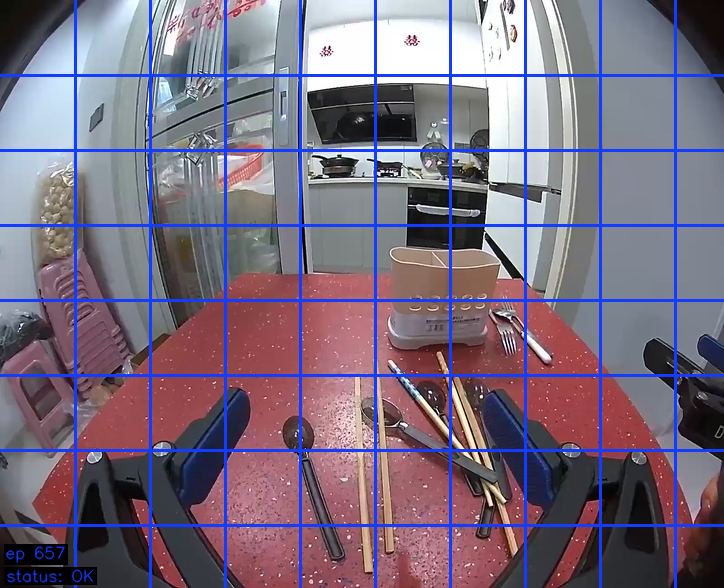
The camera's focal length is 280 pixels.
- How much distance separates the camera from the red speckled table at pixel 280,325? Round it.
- Estimated at 47cm.
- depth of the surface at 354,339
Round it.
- Close to 43cm.
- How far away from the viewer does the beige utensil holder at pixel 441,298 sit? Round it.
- I'd estimate 36cm.
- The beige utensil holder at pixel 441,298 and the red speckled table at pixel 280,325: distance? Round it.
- They're about 27cm apart.
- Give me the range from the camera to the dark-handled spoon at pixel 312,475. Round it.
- Roughly 22cm from the viewpoint.
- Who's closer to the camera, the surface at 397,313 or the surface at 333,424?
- It's the surface at 333,424.
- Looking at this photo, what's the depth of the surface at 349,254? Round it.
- Close to 219cm.
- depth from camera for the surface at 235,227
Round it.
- 79cm from the camera.
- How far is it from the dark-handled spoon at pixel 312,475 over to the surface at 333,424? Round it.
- roughly 7cm
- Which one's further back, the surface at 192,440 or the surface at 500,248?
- My answer is the surface at 500,248.
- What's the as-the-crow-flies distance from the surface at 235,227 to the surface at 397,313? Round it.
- About 66cm, straight-line.
